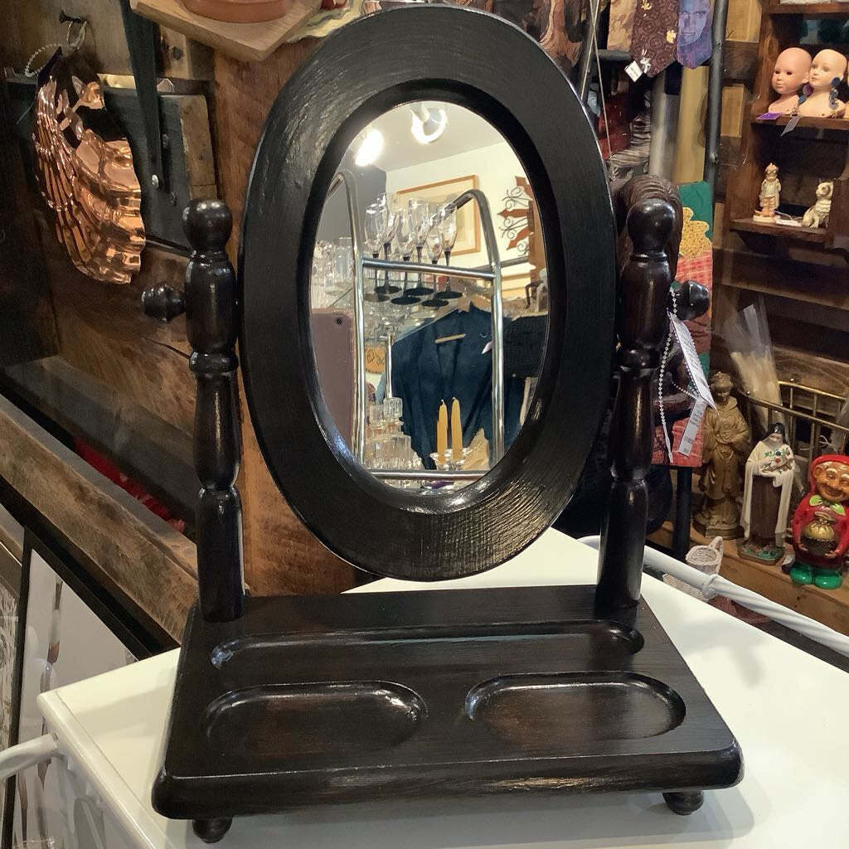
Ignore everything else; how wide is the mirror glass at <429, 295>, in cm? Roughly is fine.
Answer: 15 cm
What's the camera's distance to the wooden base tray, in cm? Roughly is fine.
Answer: 73 cm
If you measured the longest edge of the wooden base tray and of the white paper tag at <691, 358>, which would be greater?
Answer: The wooden base tray
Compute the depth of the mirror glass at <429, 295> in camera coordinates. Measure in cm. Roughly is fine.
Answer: 82 cm
